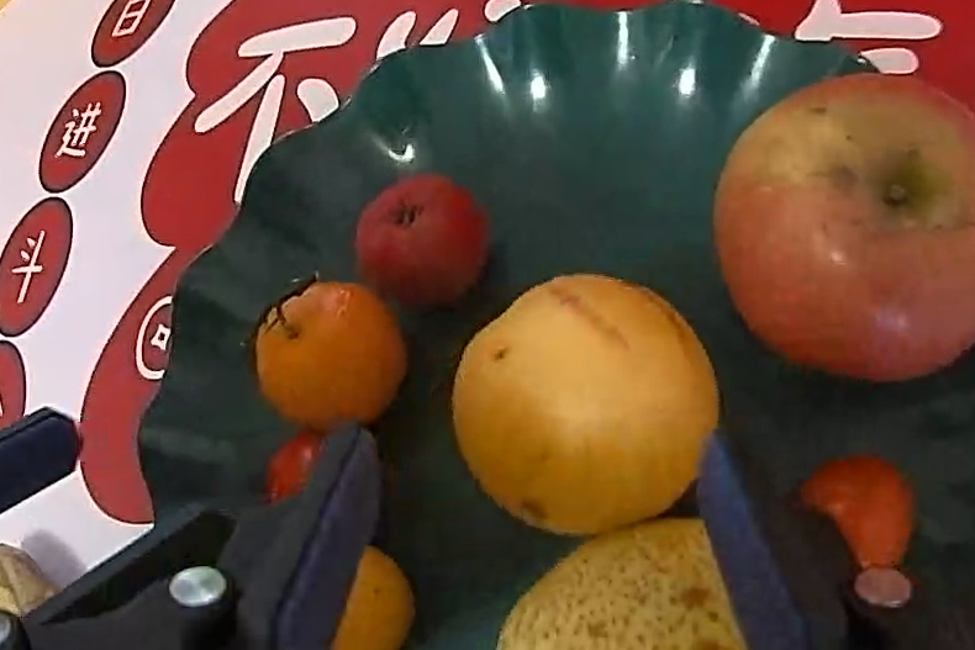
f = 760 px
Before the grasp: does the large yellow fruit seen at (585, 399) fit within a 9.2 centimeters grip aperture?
Yes.
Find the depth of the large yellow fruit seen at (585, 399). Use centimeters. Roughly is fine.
~13 centimeters.
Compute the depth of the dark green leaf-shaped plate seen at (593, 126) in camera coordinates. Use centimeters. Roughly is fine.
~21 centimeters.
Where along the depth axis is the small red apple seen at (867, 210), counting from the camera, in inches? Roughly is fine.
~5 inches.
